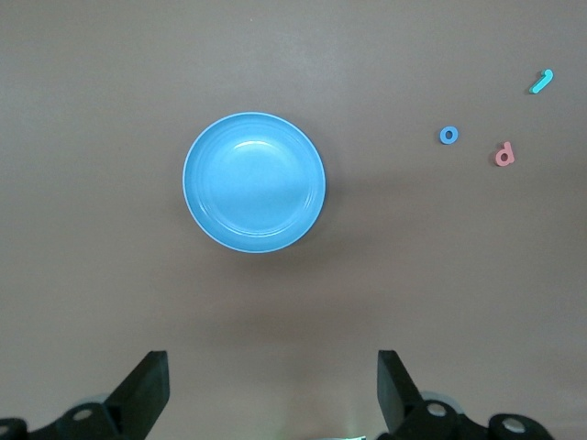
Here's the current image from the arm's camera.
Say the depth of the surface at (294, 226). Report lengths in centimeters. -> 51.8
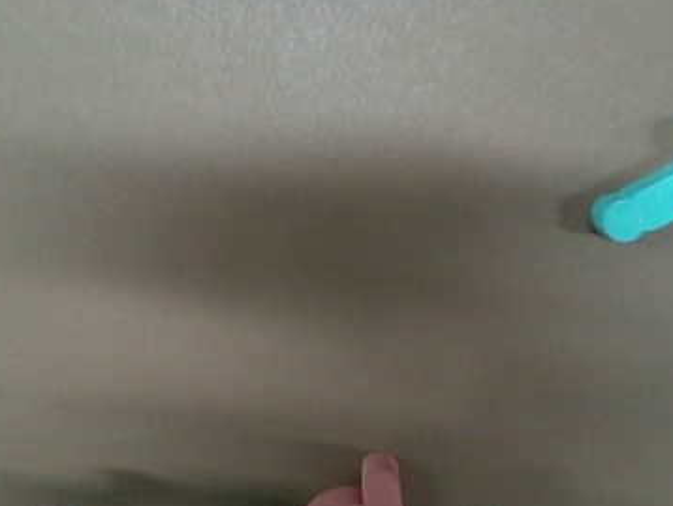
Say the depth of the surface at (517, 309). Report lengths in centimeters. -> 16.3
